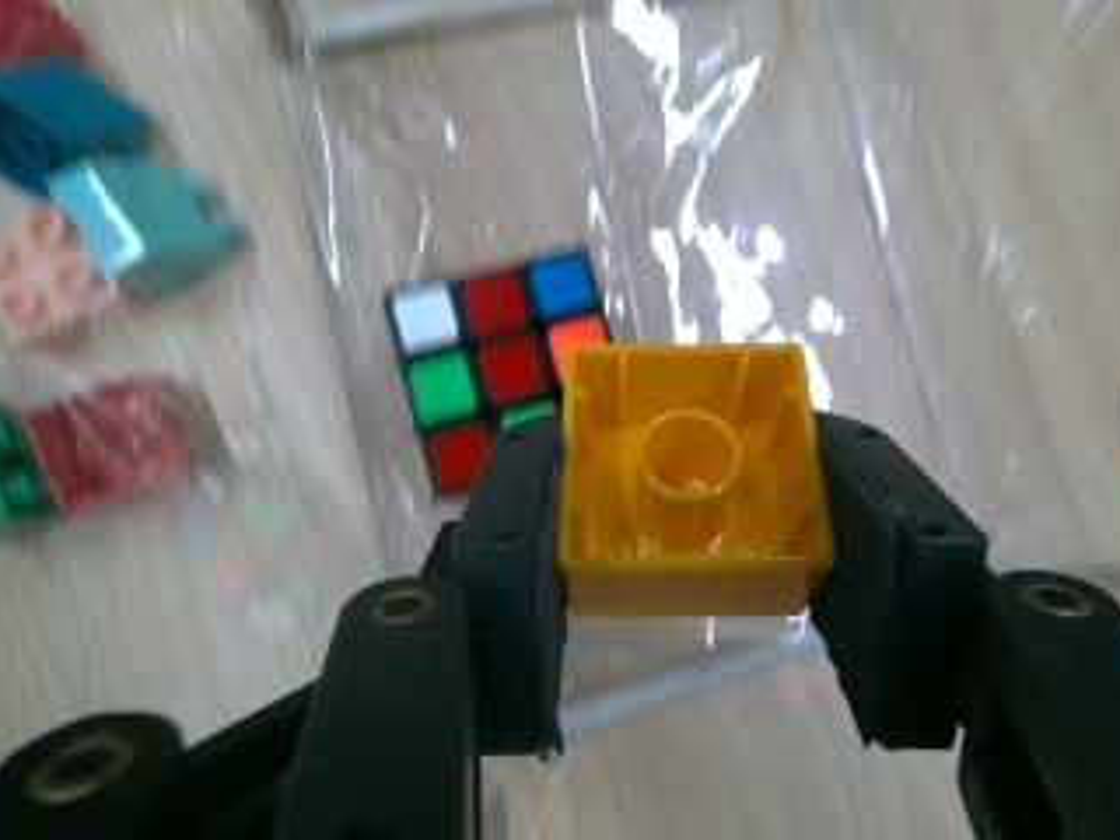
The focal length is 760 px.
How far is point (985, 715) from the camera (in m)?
0.068
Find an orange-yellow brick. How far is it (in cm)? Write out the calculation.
Position in the image: (687, 474)
Edges: (696, 348), (696, 614)
Apparent size = 614 - 348 = 266 px
True size: about 3.3 cm
Depth = focal length * true size / apparent size = 760 * 3.3 / 266 = 9.4 cm
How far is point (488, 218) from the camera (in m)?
0.259
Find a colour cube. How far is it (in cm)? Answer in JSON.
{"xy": [502, 362], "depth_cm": 19.8}
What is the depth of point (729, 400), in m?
0.103
